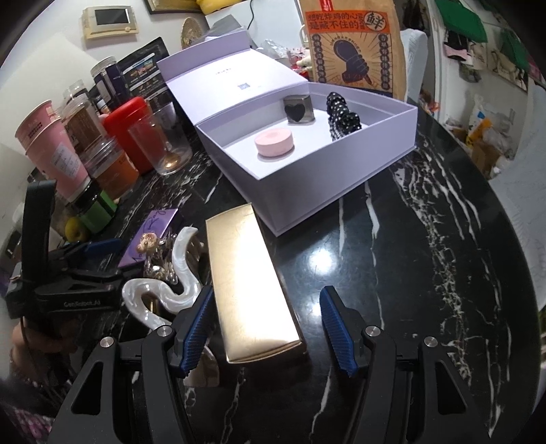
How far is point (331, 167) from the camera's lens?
0.528 feet

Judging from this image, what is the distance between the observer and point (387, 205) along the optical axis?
6.66 inches

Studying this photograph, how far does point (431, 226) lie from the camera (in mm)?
142

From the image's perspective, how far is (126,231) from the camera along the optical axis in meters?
0.258

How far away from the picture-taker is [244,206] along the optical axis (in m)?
0.144

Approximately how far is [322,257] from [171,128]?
28.8 cm

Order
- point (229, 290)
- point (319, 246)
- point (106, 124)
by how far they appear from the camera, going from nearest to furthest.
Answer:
point (229, 290), point (319, 246), point (106, 124)

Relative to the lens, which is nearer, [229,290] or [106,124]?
[229,290]

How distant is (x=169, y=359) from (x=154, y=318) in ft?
0.214

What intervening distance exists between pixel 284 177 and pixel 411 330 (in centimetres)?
13.8

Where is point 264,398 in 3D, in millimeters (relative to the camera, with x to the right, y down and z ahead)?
(-3, 103, 102)

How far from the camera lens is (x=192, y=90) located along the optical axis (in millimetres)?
311

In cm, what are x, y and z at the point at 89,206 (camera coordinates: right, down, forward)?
(-29.5, -4.5, 25.1)

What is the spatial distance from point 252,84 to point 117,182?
29.7 centimetres

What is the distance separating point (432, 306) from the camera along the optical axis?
10.6 cm

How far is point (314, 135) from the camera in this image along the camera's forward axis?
273mm

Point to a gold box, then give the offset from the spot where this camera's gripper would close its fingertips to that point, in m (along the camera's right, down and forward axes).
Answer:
(249, 276), offset (-0.011, -0.014, -0.021)

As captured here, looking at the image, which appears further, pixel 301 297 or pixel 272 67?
pixel 272 67
